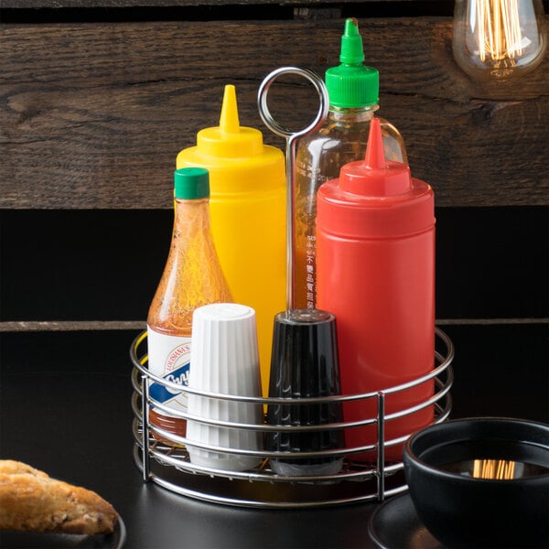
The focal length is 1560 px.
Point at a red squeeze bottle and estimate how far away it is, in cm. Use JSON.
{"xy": [380, 288], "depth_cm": 90.4}
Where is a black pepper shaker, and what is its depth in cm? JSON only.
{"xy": [305, 381], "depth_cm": 89.7}
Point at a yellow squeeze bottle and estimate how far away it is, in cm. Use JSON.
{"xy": [245, 217], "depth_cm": 95.5}
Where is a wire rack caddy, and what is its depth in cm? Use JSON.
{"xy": [262, 479], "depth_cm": 90.0}
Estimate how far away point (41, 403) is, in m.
1.079
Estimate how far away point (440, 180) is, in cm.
117.5
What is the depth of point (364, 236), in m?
0.898
